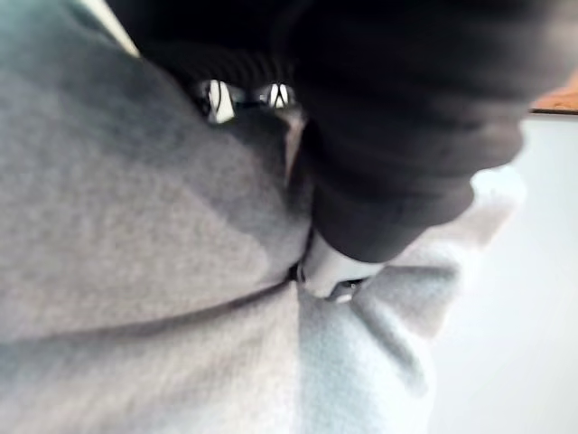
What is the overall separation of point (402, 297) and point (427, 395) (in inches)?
1.66

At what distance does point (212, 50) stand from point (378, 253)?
2.70 inches

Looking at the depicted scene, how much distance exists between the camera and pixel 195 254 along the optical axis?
0.078 m

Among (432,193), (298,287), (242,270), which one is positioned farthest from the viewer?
(298,287)

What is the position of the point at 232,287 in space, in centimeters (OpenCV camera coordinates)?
(-2.0, 2.0, 8.8)

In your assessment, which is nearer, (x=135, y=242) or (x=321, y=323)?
(x=135, y=242)

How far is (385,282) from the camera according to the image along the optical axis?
11.2 centimetres

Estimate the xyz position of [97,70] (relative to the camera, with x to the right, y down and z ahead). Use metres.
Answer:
(-0.046, -0.036, 0.063)

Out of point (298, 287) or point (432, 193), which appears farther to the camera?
point (298, 287)

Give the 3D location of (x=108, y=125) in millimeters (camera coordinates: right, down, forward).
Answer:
(-44, -24, 65)

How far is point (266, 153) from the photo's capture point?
82mm

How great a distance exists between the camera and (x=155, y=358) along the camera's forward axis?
7.8 centimetres

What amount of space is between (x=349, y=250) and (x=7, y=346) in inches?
3.48

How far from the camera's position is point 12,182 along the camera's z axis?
0.057 m

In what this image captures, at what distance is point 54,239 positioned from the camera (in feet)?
0.204

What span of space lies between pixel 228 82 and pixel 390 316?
103 mm

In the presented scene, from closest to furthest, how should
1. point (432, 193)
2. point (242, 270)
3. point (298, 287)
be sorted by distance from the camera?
1. point (432, 193)
2. point (242, 270)
3. point (298, 287)

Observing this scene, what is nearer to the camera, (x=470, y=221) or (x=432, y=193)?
(x=432, y=193)

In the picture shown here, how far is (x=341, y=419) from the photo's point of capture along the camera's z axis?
9.9 cm

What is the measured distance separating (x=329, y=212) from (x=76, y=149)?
0.206ft

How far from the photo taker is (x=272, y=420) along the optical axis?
0.310 ft

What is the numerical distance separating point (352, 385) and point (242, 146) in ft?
0.306

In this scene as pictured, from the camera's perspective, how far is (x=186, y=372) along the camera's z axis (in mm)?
82
